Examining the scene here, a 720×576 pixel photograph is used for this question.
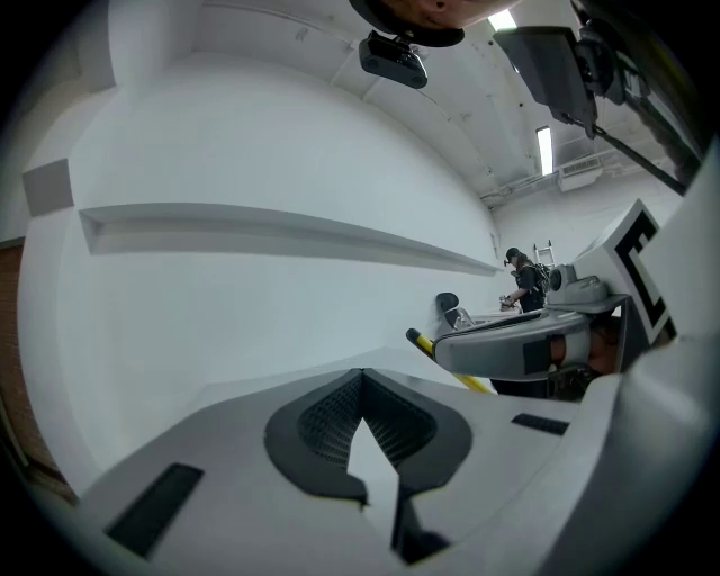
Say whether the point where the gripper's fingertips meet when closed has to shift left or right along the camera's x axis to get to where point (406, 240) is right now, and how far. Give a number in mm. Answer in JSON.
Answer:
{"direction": "right", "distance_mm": 334}

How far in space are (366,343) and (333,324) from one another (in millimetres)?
252

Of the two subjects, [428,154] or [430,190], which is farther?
[428,154]

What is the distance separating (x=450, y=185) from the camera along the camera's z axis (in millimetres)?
2116

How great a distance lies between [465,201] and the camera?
238.8 cm

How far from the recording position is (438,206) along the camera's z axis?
5.419ft

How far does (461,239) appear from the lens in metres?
1.86

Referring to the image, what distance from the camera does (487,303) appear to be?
2.56 m

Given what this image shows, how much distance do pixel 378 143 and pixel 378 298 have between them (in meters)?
1.41

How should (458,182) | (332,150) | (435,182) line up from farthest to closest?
(458,182) > (435,182) > (332,150)

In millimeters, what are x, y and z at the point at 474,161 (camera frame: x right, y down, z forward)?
(1929, -2158, 2162)

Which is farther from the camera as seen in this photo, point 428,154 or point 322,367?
point 428,154

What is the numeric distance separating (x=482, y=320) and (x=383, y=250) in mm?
1359

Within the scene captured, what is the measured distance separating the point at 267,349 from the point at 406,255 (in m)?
1.20

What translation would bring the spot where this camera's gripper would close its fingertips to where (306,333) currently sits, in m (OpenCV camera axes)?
(-0.276, 0.173, 0.692)

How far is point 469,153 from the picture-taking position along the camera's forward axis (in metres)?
2.01

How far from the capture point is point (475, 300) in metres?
2.15

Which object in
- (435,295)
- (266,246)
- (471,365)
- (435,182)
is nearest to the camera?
(471,365)

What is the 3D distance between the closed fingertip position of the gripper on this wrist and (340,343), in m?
0.84

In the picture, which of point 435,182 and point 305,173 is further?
point 435,182

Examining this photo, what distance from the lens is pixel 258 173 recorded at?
623 mm

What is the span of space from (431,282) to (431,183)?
3.865 ft

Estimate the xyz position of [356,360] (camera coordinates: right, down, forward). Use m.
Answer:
(-0.026, 0.411, 0.911)

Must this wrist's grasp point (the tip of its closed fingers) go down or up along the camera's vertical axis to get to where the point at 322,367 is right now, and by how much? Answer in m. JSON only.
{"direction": "down", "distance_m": 0.354}

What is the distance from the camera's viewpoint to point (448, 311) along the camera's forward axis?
4.654ft

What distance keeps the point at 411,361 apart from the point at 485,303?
2.47m

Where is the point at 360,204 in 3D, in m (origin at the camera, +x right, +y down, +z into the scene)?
(-0.001, -0.516, 0.979)
